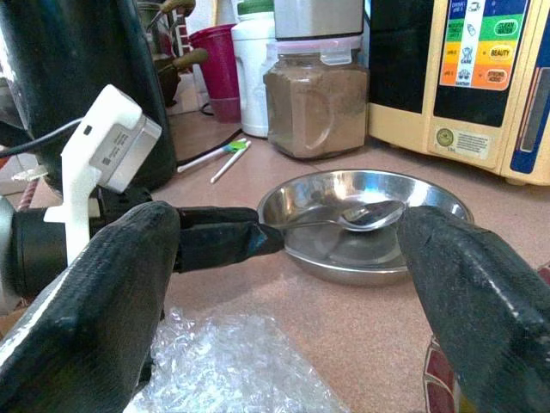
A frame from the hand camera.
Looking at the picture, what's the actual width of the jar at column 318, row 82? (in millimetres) About 132 millimetres.
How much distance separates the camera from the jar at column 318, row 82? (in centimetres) About 39.4 centimetres from the camera.
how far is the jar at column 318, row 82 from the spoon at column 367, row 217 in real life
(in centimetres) Best guess: 18.6 centimetres.
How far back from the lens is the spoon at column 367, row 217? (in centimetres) 29.0 centimetres, roughly.
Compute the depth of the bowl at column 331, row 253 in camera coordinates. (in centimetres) It's about 27.0 centimetres away.
